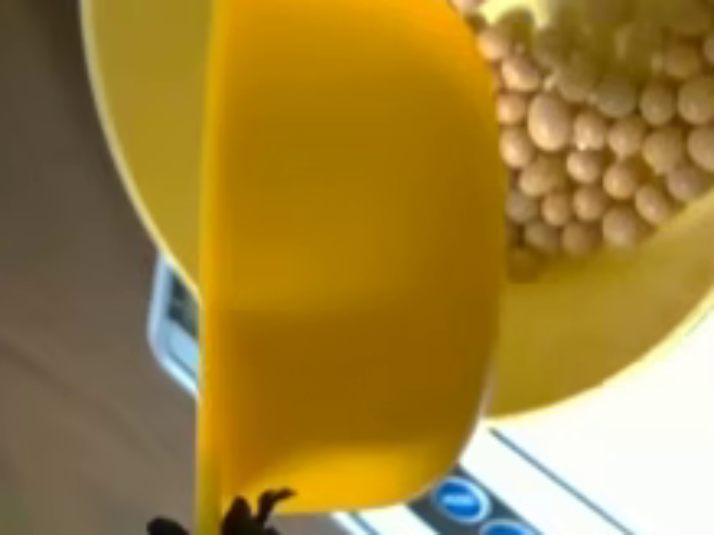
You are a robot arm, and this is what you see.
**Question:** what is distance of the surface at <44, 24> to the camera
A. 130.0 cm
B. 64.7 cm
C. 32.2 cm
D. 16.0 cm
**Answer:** C

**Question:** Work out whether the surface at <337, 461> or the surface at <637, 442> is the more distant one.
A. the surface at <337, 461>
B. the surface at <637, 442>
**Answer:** B

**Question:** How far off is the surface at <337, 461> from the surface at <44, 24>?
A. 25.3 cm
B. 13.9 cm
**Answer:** A

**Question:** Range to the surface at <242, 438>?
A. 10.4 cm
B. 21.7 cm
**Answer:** A

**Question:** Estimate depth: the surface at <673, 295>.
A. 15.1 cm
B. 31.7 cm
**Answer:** A

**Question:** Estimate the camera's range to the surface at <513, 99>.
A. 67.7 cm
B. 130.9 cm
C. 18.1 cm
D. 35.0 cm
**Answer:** C

